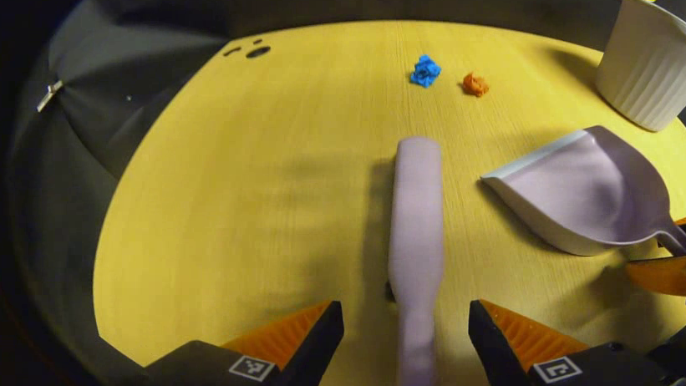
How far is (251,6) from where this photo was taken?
41.3 centimetres

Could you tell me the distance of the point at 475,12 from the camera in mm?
390

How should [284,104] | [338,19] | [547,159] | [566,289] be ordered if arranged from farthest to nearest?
[338,19], [284,104], [547,159], [566,289]

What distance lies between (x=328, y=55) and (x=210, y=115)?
0.730 ft

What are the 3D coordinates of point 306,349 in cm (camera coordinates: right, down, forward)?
(-2.0, 7.6, 9.7)

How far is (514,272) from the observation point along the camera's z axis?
178 millimetres

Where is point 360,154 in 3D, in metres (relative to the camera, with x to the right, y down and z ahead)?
(0.017, -0.044, 0.270)

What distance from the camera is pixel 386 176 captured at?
24.9cm

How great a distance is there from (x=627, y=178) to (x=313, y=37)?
1.945 feet

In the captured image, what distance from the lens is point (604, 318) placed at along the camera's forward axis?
125 millimetres

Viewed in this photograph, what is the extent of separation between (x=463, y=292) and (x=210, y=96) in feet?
1.542

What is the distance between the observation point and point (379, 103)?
31.3 centimetres

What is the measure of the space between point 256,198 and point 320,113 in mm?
141

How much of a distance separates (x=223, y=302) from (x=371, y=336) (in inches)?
5.27

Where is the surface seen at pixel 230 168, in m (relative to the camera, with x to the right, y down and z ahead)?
(-0.132, -0.031, 0.290)

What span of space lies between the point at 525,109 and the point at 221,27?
0.655 metres

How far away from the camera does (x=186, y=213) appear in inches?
10.45

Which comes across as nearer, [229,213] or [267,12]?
[229,213]

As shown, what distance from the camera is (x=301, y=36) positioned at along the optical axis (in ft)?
1.543

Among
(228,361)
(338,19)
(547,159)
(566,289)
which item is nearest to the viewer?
(228,361)

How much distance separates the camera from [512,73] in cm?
32.6

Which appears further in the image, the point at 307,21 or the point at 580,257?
the point at 307,21

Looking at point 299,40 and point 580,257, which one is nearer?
point 580,257
